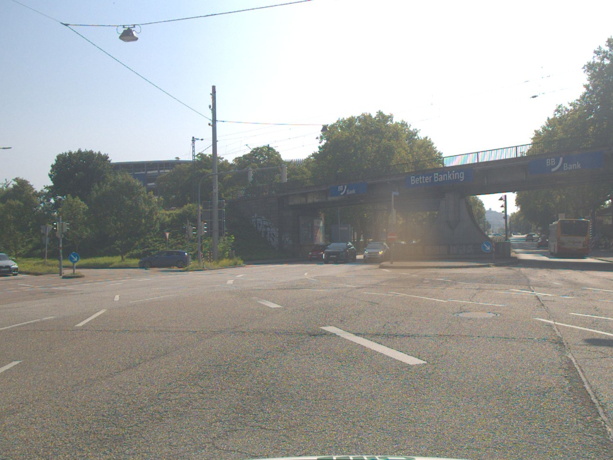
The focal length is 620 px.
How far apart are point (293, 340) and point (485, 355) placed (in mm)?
2628

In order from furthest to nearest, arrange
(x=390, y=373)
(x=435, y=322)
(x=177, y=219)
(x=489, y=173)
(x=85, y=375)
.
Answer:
(x=177, y=219) → (x=489, y=173) → (x=435, y=322) → (x=85, y=375) → (x=390, y=373)

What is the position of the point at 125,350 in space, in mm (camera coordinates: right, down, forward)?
(-2406, 1538, 8382)

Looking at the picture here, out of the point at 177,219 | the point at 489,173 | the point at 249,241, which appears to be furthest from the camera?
the point at 177,219

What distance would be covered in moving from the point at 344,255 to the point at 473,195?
1445 cm

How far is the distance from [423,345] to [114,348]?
4.17 meters

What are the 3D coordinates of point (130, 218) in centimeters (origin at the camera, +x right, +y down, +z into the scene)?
(-1711, -109, 6090)

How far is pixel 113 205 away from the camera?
60.6m

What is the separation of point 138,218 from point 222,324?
53.1 meters

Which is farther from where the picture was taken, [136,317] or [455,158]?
[455,158]

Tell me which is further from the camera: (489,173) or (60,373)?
(489,173)

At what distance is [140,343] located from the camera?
888 cm

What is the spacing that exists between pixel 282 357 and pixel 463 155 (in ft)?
129

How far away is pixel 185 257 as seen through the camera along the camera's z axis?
5131cm

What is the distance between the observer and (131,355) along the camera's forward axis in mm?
7980

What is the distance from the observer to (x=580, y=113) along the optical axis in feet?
246

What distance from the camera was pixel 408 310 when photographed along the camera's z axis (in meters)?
11.4

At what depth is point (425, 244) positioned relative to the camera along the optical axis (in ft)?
154

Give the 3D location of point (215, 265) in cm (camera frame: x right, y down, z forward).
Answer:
(-655, 242, 4471)

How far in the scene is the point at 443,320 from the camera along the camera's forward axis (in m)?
10.2

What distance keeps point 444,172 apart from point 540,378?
40774 mm

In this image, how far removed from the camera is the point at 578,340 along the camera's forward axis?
818cm
